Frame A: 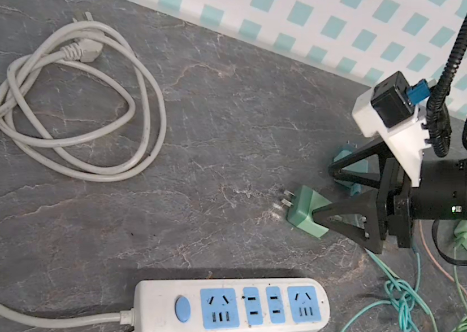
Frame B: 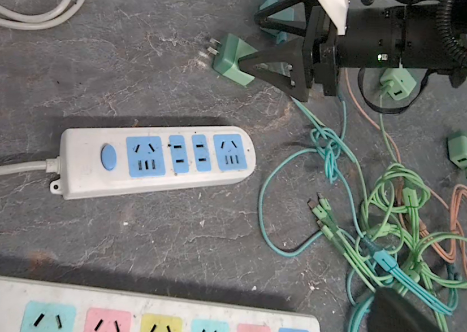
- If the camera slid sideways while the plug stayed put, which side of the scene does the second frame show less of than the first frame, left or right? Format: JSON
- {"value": "left"}
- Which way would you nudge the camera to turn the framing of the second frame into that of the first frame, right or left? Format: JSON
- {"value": "left"}
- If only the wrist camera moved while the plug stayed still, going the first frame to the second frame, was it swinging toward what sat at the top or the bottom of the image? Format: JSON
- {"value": "the bottom"}
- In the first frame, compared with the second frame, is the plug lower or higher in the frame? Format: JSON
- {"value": "lower"}
